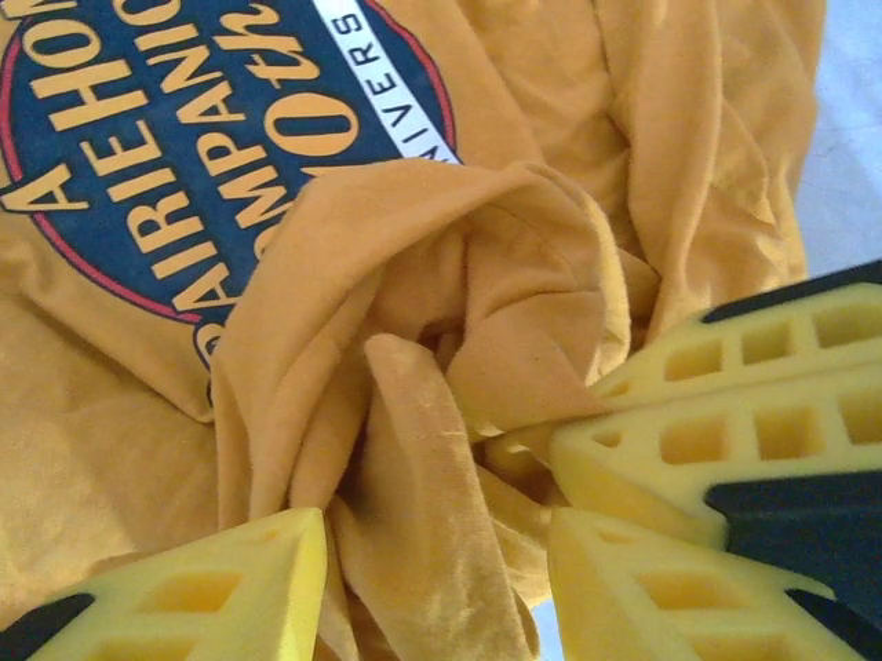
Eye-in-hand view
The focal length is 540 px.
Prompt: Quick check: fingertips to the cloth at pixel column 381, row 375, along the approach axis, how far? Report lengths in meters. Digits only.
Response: 0.022

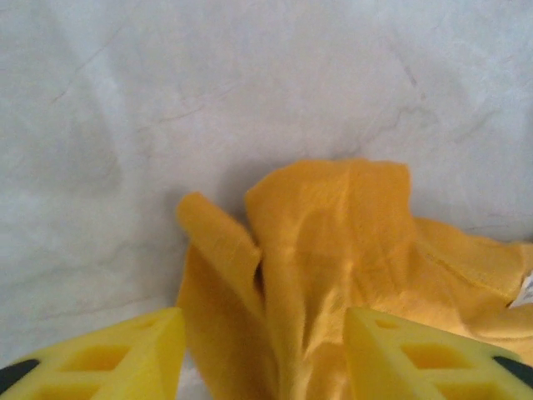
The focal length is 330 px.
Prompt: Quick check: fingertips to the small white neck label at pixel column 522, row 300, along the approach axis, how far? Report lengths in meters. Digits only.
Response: 0.040

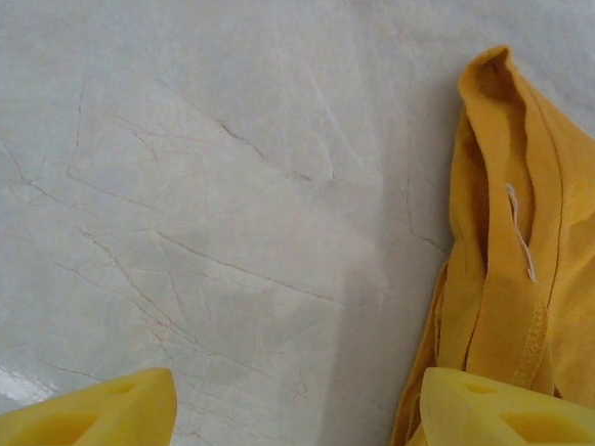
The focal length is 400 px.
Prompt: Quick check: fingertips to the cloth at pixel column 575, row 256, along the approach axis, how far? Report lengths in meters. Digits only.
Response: 0.104

